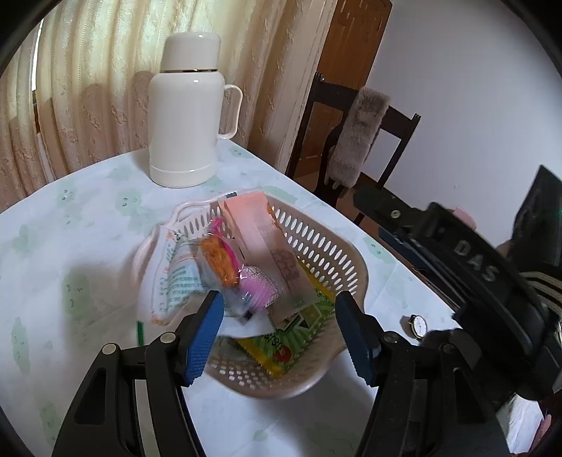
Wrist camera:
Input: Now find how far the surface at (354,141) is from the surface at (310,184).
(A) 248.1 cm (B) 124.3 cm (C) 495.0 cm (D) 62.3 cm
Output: (B) 124.3 cm
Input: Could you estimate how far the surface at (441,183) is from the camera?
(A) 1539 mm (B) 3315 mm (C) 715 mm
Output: (A) 1539 mm
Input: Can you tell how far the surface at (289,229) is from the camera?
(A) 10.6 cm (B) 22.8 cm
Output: (B) 22.8 cm
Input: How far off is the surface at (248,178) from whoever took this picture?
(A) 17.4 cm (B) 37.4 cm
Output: (B) 37.4 cm
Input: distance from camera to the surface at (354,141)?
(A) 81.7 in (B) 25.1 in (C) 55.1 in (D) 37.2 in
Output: (B) 25.1 in
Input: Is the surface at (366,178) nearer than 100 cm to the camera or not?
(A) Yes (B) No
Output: (B) No
